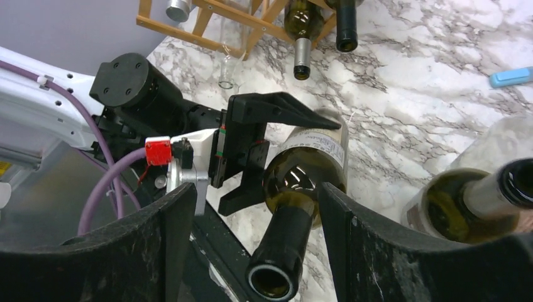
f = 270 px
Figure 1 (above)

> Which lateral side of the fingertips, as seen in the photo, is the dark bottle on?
Right.
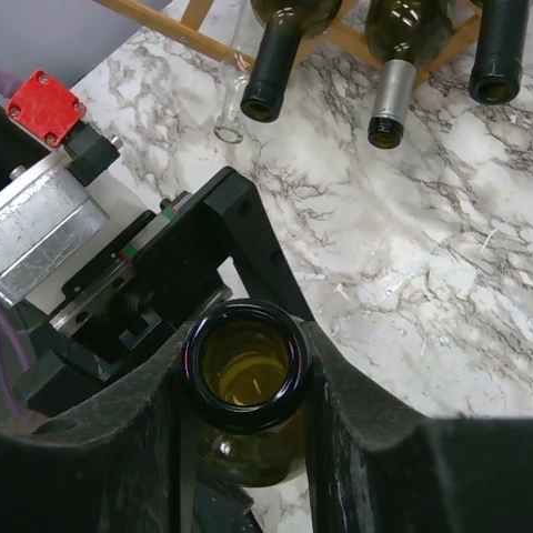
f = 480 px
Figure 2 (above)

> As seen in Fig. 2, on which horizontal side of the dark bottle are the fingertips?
Left.
